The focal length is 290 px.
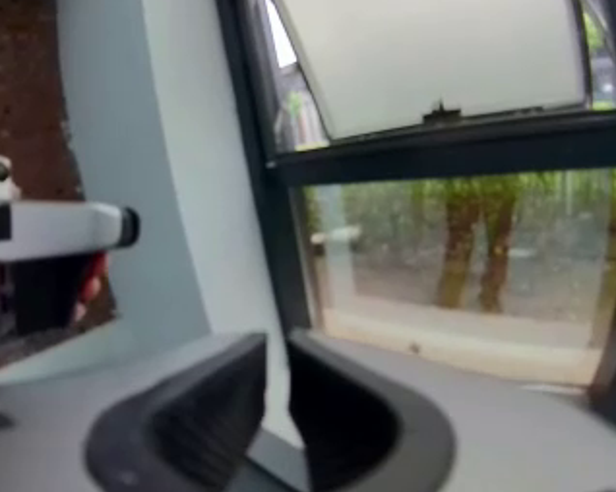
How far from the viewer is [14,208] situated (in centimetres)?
10.1

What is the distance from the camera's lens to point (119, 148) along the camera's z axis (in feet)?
2.575

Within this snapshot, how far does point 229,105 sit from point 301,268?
1.875 feet

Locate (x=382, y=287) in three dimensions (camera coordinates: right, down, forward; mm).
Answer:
(268, 152, 1060)

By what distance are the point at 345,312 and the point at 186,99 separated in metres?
0.984

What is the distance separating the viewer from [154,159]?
0.647 metres

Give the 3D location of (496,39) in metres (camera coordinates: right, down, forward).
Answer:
(0.509, -0.501, 0.577)

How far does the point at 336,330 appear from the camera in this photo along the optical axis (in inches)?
45.70

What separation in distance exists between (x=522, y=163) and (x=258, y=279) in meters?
0.733

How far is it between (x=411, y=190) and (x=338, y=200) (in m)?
0.259

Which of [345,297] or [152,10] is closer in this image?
[152,10]

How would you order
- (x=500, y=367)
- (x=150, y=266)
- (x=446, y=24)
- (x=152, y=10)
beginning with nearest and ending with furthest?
(x=152, y=10), (x=446, y=24), (x=500, y=367), (x=150, y=266)

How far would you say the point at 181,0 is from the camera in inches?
21.55

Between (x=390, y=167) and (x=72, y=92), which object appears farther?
(x=72, y=92)

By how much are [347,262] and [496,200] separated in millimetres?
552

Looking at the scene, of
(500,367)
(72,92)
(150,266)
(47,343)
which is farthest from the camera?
(47,343)

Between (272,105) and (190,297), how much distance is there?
1.956 ft

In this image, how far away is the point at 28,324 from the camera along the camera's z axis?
0.490 ft

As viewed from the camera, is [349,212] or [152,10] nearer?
[152,10]

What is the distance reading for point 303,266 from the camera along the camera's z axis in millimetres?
1001

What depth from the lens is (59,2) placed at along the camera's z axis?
2.973 ft

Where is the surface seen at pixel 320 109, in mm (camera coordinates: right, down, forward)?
(52, -470, 937)

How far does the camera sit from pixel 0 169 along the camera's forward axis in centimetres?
13.5
